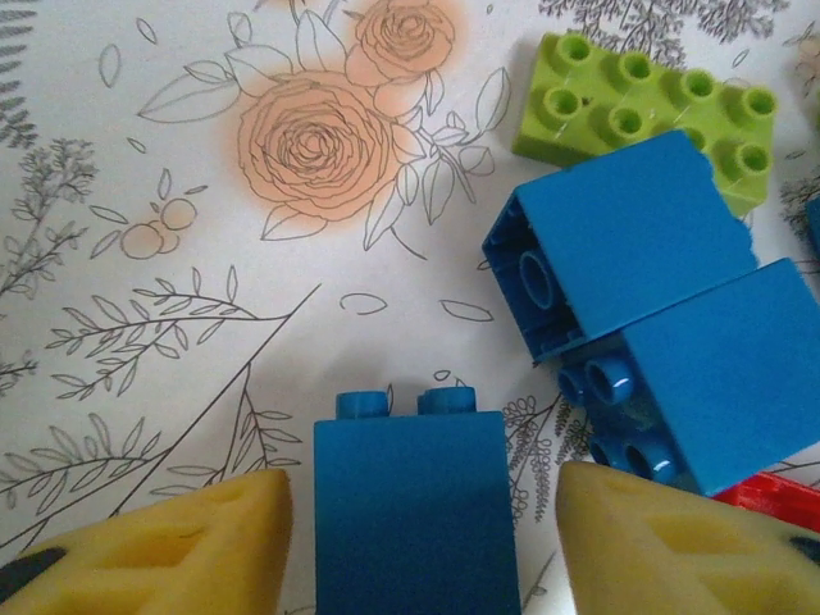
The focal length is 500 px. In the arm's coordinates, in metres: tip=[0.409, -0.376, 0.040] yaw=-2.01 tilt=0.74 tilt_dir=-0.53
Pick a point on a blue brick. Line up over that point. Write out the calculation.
Blue brick: at (413, 513)
Where the gripper would land: (424, 490)
Gap right in the picture ≈ -0.003 m
Gap up in the picture ≈ -0.003 m
Picture right, in the arm's axes = (cos(yaw), sin(yaw)) = (cos(-2.01), sin(-2.01)) = (-0.425, -0.905)
Picture up, in the arm's axes = (-sin(yaw), cos(yaw)) = (0.905, -0.425)
Move = gap right × picture right + gap up × picture up = -0.003 × (-0.425, -0.905) + (-0.003) × (0.905, -0.425) = (-0.001, 0.004) m
Target = tip + move = (0.409, -0.376) + (-0.001, 0.004) = (0.408, -0.372) m
Length of the move = √((-0.001)² + 0.004²) = 0.004 m
Lined up already (within 0.02 m)? 0.004 < 0.02, so yes
